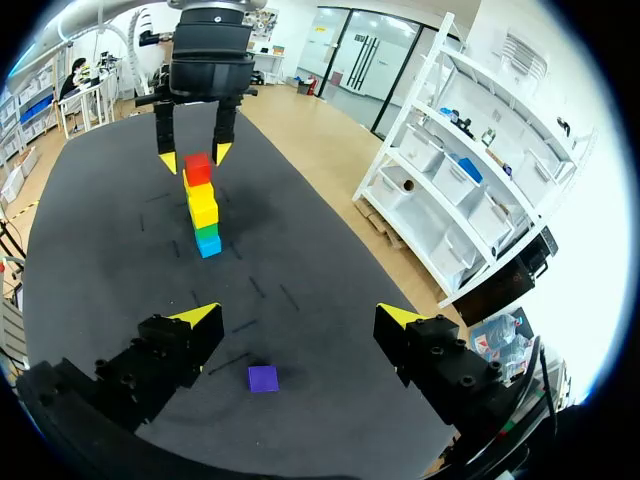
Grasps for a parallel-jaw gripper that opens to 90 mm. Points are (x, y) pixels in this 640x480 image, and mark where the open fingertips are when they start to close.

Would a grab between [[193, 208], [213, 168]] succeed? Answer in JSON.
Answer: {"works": true}

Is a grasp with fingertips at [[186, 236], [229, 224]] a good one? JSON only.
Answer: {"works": true}

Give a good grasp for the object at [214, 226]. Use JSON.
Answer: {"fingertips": [[181, 193], [219, 185]]}

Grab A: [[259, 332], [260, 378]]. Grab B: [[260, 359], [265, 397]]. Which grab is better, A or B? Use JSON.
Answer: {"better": "B", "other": "finger_hits_object"}

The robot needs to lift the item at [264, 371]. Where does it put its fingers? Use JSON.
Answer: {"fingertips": [[238, 378], [282, 377]]}

